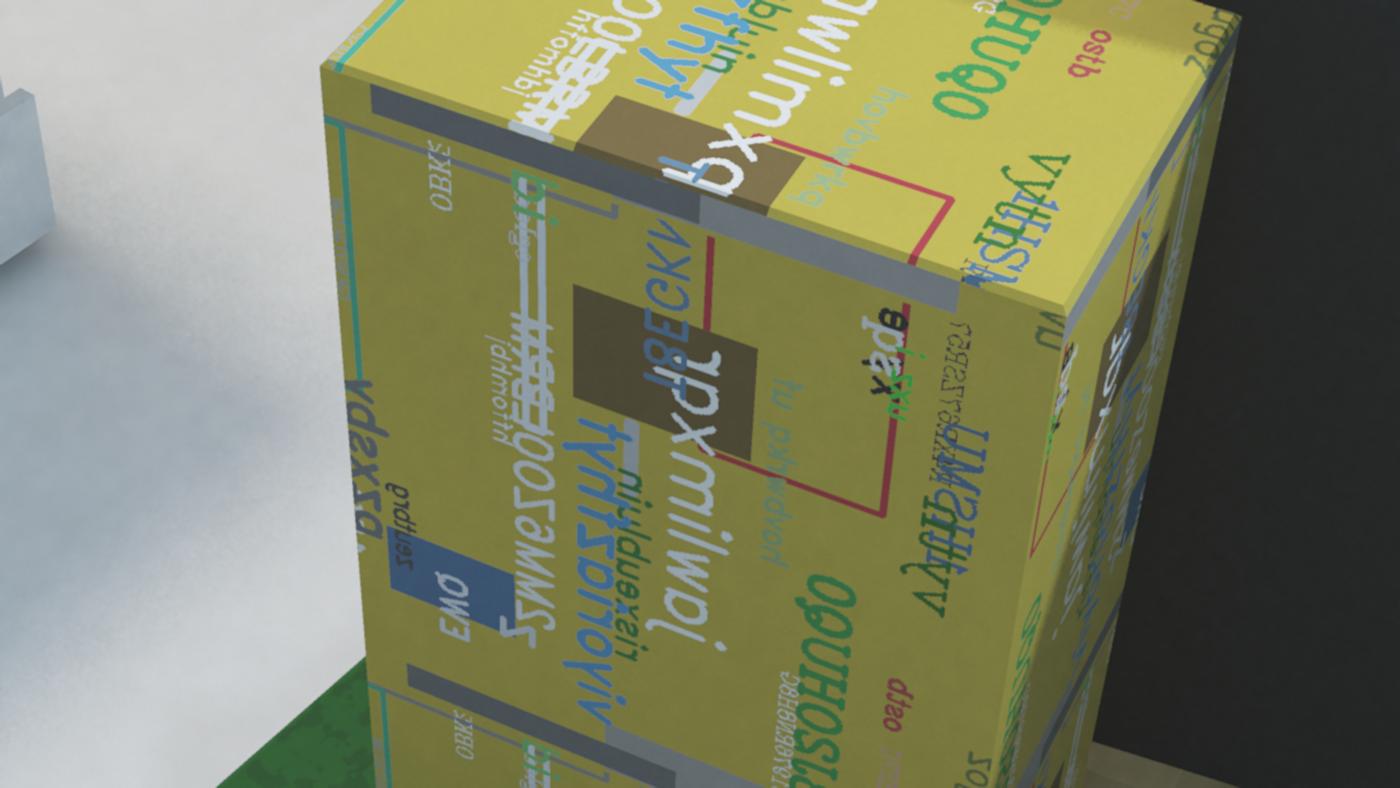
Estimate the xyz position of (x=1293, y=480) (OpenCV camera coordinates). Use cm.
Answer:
(8.8, 1.3, 40.9)

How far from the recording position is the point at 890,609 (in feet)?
1.113

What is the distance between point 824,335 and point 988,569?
0.036 m

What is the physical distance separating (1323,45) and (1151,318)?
44 mm

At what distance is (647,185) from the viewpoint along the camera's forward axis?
1.024 ft

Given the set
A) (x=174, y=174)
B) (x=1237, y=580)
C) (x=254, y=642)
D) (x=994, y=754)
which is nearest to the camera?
(x=994, y=754)

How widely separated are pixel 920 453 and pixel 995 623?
1.04 inches

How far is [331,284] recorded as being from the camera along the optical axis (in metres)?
1.716

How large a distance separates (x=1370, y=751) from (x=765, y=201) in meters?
0.184

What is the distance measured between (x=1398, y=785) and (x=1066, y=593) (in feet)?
0.366

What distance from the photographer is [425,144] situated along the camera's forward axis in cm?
32.4

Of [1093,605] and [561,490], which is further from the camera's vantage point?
[1093,605]

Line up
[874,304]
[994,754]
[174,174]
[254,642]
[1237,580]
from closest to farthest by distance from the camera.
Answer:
[874,304] → [994,754] → [1237,580] → [254,642] → [174,174]

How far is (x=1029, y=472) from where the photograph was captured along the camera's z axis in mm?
314

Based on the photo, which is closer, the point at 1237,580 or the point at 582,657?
the point at 582,657

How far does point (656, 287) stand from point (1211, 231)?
0.099m

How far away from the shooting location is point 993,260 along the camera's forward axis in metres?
0.301

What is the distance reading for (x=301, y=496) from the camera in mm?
1585

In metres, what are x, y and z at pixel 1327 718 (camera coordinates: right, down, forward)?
(0.100, 0.052, 0.439)

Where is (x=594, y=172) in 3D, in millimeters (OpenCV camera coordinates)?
(-12, -25, 314)

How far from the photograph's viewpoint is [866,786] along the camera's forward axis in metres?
0.364

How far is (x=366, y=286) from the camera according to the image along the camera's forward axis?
1.132 feet

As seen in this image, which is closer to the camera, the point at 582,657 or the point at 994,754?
the point at 994,754
